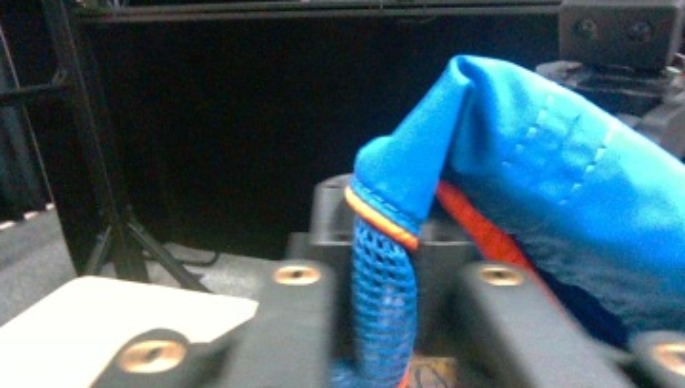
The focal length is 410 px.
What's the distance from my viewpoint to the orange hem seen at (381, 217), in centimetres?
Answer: 8.0 centimetres
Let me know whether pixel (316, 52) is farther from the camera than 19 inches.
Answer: yep
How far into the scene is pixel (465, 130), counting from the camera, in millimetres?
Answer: 80 millimetres
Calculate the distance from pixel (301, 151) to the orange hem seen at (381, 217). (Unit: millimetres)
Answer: 1220 millimetres
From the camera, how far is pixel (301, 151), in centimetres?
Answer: 128.5 centimetres
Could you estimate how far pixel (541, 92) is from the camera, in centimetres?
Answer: 7.8 centimetres
